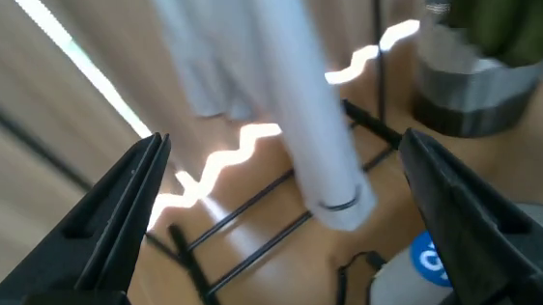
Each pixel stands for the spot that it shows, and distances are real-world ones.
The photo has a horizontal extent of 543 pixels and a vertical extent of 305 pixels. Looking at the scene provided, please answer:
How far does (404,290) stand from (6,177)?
0.924m

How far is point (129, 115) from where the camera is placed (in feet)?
2.689

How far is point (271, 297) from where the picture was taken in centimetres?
81.6

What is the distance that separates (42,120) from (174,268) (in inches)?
21.07

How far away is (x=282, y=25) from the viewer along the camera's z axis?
1.016 feet

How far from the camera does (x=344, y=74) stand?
3.913ft

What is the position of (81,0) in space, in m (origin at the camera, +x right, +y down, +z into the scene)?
(-0.394, -0.316, 0.635)

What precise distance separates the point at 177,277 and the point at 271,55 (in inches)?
30.95

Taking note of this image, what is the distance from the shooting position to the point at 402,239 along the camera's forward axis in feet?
2.747

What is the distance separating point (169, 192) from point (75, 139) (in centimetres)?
34.9

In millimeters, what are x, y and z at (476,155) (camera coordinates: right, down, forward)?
(591, 10, 922)

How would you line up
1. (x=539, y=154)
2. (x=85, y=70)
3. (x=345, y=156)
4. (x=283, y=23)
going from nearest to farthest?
(x=283, y=23) → (x=345, y=156) → (x=85, y=70) → (x=539, y=154)

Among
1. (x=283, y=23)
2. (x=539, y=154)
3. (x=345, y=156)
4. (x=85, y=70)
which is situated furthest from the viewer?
(x=539, y=154)

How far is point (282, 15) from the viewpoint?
30.3 cm

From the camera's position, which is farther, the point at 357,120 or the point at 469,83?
the point at 357,120

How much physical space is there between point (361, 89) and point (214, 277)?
819mm

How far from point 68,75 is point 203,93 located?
32.1 cm

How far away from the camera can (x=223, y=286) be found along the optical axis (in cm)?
85.8

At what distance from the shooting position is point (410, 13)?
119.7 centimetres

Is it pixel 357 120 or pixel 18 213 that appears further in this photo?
pixel 357 120

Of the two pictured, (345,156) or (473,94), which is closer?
(345,156)

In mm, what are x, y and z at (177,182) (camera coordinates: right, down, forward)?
(-317, 102, 1044)

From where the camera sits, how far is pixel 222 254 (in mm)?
922
